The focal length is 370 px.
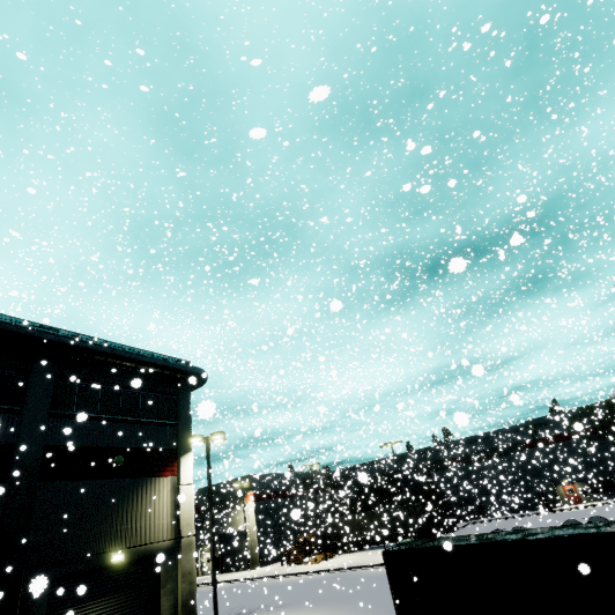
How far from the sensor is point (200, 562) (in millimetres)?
50565

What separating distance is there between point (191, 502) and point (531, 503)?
164 feet

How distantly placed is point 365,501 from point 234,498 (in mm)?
18532

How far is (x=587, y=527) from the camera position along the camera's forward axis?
934cm

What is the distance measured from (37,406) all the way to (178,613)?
11.9 meters

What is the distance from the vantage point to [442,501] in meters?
46.9

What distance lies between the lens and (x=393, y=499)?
153 ft

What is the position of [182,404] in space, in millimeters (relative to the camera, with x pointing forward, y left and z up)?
(22444, 7724, -5941)

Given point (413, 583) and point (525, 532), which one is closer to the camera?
point (525, 532)

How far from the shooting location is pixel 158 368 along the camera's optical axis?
2089cm

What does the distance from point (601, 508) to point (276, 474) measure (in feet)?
132

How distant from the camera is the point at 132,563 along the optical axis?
1702 cm

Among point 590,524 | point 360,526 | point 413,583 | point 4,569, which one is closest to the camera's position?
point 590,524

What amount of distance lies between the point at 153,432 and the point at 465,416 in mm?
20587

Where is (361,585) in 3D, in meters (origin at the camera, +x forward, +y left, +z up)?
(26.38, -3.83, -20.05)

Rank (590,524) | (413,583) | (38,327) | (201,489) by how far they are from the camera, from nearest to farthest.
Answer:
(590,524) < (413,583) < (38,327) < (201,489)

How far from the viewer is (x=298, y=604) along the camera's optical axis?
2443 centimetres

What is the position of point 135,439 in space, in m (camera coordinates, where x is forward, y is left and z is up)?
(19.28, 9.10, -7.02)

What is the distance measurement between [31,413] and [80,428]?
2247mm

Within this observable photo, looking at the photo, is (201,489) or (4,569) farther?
(201,489)

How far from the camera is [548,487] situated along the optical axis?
4954 cm

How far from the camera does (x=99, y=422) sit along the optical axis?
18135 millimetres

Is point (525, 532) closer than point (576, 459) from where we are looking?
Yes
